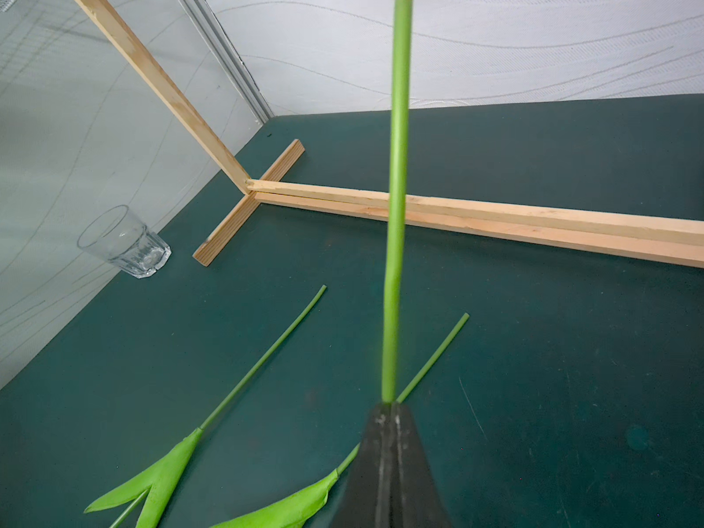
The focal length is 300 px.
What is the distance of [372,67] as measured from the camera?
552 millimetres

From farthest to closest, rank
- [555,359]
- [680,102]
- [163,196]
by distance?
[163,196]
[680,102]
[555,359]

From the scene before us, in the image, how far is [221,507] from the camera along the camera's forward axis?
26.8 centimetres

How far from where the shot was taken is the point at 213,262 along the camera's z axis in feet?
1.64

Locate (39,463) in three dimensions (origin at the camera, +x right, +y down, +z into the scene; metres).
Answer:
(-0.351, 0.211, 0.385)

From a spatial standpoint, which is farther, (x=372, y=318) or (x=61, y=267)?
(x=61, y=267)

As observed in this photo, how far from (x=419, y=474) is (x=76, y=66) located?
2.448ft

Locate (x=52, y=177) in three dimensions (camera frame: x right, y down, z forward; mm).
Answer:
(-491, -134, 546)

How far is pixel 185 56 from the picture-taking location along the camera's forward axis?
0.64 metres

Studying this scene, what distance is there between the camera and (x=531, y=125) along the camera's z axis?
0.40 m

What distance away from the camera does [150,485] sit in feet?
0.97

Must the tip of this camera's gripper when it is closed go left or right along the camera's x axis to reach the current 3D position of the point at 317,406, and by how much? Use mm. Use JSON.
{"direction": "left", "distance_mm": 42}

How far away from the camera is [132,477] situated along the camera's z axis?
322 mm

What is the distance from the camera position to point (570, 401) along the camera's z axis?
205 millimetres

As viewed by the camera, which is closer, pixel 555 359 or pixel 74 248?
pixel 555 359

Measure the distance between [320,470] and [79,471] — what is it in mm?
285

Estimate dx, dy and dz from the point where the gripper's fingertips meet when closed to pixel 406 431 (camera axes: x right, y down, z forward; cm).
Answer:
(0.3, -0.7, -1.8)

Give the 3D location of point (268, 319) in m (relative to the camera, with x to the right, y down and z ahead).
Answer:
(-0.098, 0.062, 0.376)

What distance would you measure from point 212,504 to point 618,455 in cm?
31.5

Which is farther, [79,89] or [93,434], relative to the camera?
[79,89]

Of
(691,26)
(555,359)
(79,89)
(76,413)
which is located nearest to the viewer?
(555,359)

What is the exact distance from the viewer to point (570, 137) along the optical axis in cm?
35.7

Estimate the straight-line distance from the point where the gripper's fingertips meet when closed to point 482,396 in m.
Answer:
0.17

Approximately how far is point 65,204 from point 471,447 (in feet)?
2.33

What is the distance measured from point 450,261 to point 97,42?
2.230ft

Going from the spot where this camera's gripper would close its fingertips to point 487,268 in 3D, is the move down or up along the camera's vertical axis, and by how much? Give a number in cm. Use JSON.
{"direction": "up", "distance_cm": 4.4}

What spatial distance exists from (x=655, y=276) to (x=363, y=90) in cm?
55.6
